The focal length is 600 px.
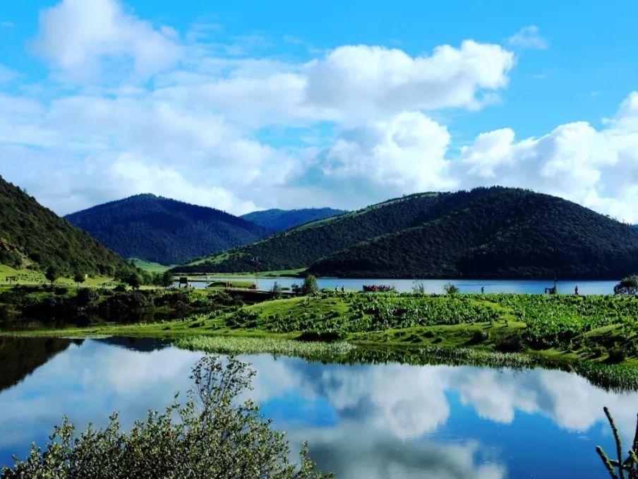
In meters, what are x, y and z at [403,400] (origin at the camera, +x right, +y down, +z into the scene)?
(7.16, 13.69, 50.49)

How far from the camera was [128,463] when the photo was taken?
18425mm

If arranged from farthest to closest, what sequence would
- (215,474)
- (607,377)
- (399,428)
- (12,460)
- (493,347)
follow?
(493,347), (607,377), (399,428), (12,460), (215,474)

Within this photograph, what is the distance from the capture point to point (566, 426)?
42695 mm

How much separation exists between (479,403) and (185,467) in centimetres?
3710

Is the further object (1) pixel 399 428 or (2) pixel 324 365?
(2) pixel 324 365

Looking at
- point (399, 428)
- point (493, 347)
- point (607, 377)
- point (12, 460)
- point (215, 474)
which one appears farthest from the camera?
point (493, 347)

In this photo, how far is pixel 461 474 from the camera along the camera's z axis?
32666 millimetres

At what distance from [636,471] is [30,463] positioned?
16.5 m

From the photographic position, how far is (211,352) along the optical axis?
75.3 m

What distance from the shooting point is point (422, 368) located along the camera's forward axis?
65.4 metres

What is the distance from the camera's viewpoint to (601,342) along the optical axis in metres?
70.3

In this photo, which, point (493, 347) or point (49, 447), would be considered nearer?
point (49, 447)

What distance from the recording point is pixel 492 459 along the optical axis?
35306 millimetres

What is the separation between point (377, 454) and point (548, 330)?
48598 millimetres

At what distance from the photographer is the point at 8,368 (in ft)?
214

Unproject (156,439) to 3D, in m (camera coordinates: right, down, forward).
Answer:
(-5.01, 6.17, 18.49)

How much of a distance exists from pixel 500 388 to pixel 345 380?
1467 cm

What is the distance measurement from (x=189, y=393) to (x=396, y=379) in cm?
2106

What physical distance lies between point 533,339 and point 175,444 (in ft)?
217

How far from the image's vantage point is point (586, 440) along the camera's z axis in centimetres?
3935

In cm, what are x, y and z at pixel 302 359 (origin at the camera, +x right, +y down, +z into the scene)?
(-196, 1433, 7105)

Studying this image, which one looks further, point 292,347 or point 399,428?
point 292,347
